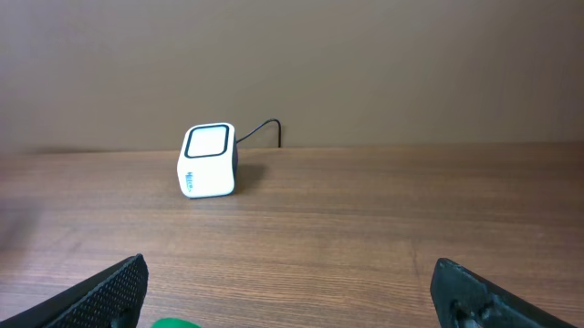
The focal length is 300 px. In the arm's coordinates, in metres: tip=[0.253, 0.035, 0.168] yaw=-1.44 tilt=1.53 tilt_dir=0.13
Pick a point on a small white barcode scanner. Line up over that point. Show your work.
Small white barcode scanner: pixel (207, 158)
Where the gripper would land: below the image
Error right in the image: about -0.143 m
Error up in the image: about 0.354 m
Image right, in the arm's axes = (cos(yaw), sin(yaw)) = (cos(-1.44), sin(-1.44)) = (0.130, -0.991)
Image up, in the arm's axes = (-sin(yaw), cos(yaw)) = (0.991, 0.130)
Move = error right * image right + error up * image up = -0.143 * (0.130, -0.991) + 0.354 * (0.991, 0.130) = (0.332, 0.188) m
Target = tip + move = (0.253, 0.035) + (0.332, 0.188) = (0.585, 0.223) m
Length of the move = sqrt(0.332^2 + 0.188^2) = 0.382 m
Lined up already (within 0.02 m)? 0.382 >= 0.02, so no
